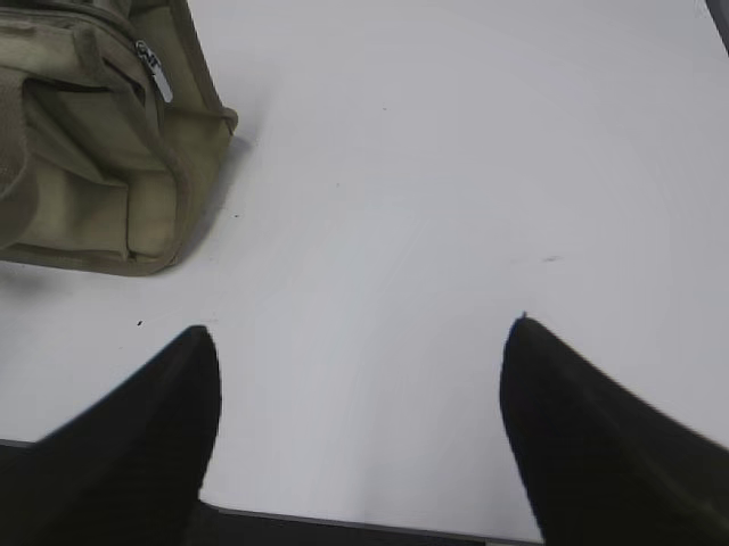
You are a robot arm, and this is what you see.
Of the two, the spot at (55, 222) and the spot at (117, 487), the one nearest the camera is the spot at (117, 487).
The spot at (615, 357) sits 12.9 in from the camera.
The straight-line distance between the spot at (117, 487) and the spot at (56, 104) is 9.5 in.
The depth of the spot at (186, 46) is 12.8 in.
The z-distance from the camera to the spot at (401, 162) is 15.7 in.
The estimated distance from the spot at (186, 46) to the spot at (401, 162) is 6.3 in.
